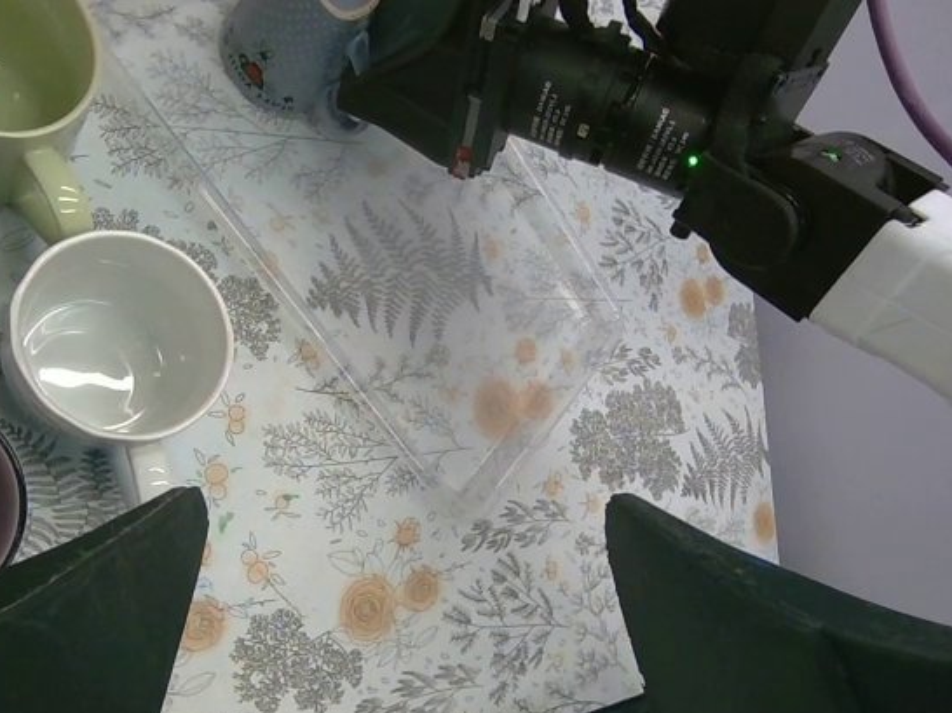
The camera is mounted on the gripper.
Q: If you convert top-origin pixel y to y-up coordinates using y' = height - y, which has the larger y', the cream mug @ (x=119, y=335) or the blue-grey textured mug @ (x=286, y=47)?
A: the blue-grey textured mug
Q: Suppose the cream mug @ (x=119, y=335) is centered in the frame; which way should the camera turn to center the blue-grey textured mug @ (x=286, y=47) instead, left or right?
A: right
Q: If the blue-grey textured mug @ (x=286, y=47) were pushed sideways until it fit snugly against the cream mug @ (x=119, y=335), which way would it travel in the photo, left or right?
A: left
